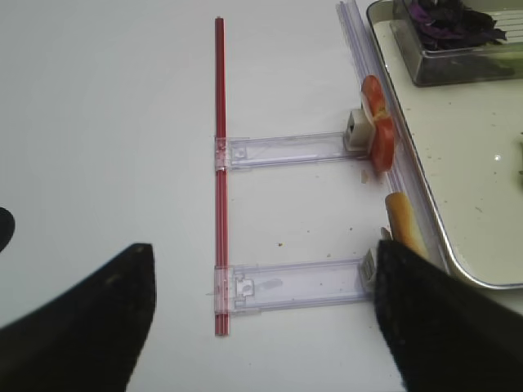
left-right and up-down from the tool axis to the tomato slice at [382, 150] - 10.4 centimetres to the right, then 3.5 centimetres down
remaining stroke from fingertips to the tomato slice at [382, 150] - 22.7 centimetres
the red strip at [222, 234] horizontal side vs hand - left
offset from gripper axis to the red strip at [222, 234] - 3.5 centimetres to the left, then 11.0 centimetres down
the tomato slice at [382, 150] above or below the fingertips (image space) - above
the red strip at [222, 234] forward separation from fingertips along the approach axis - 21.4 centimetres
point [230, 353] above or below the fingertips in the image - below
